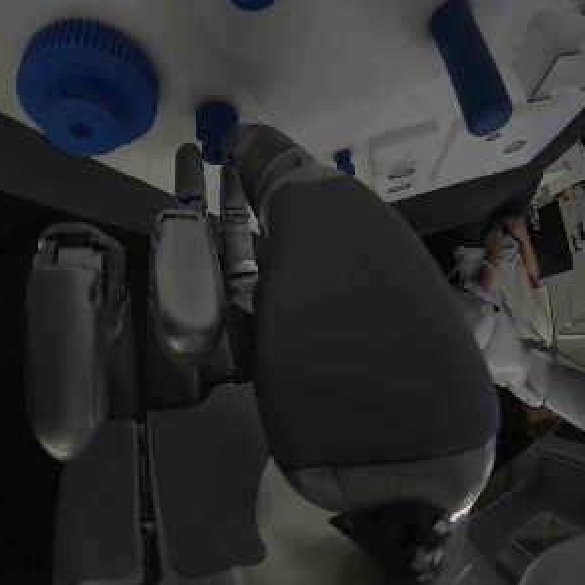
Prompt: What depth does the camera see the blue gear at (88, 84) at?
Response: 0.064 meters

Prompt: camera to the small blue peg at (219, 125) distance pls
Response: 0.115 meters

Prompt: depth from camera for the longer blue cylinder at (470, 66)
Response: 0.059 meters

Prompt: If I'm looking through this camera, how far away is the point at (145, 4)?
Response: 0.057 meters

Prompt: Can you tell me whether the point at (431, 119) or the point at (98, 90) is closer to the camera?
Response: the point at (98, 90)

